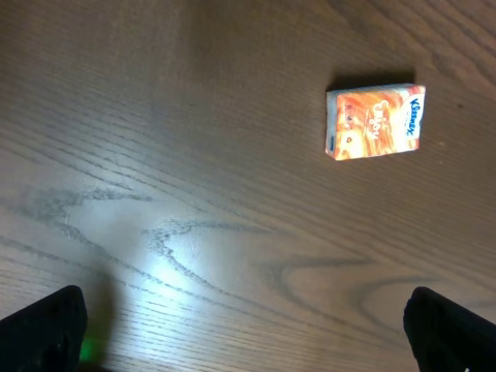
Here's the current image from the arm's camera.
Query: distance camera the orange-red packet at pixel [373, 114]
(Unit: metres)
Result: 0.257 meters
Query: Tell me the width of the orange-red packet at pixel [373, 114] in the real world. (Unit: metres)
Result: 0.054 meters
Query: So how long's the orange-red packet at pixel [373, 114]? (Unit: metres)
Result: 0.076 meters
